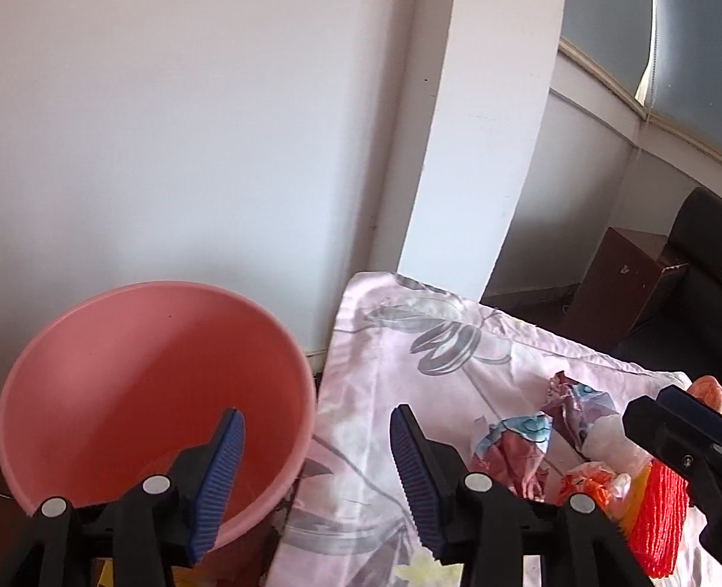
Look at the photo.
What's the depth of point (135, 78) in this frame?
15.2 inches
How much further from the lens than point (371, 385) is point (544, 139)?
27.2 inches
Find the depth of point (414, 82).
21.4 inches
distance camera point (242, 103)
19.2 inches
How far from the camera would you say point (131, 203) is?
19.3 inches
Measure point (419, 390) to point (544, 139), straight line.
40.5 inches
Is point (419, 390) less than 25 inches from the camera?
Yep
How far are point (131, 203) and point (242, 103) from each other?
9.4 inches
